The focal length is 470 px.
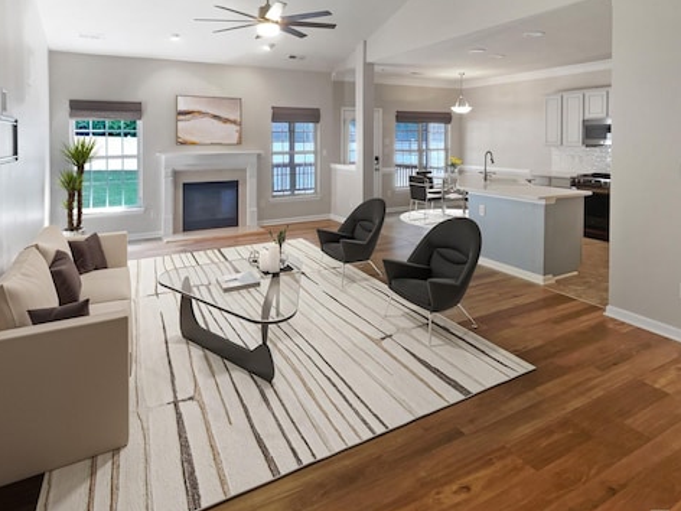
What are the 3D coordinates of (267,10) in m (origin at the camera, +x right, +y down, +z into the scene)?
(-0.64, -2.14, 4.12)

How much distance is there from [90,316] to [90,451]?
0.63 m

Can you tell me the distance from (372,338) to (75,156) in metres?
4.73

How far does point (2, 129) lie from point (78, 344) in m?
2.04

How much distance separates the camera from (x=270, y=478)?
2133mm

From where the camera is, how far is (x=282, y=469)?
2190mm

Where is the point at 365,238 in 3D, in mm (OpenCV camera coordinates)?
(270, -181, 5097)

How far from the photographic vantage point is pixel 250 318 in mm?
2770

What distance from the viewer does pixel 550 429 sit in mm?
2494

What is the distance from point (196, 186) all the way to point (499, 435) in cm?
654

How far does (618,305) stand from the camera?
4008 mm

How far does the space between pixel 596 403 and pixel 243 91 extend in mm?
7153

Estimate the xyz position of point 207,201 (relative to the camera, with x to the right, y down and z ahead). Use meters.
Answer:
(-2.23, -0.91, 7.91)

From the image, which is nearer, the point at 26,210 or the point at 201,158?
the point at 26,210

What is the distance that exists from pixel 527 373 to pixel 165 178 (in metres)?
6.18

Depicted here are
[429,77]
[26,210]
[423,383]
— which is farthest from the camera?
[429,77]

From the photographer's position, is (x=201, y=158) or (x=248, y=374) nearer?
(x=248, y=374)

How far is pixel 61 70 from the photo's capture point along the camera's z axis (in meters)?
6.64

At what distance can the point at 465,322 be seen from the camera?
398 centimetres

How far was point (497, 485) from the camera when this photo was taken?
2.09 metres

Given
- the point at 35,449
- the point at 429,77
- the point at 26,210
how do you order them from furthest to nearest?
1. the point at 429,77
2. the point at 26,210
3. the point at 35,449

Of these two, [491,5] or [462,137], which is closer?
[491,5]

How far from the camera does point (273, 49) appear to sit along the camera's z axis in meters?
7.27
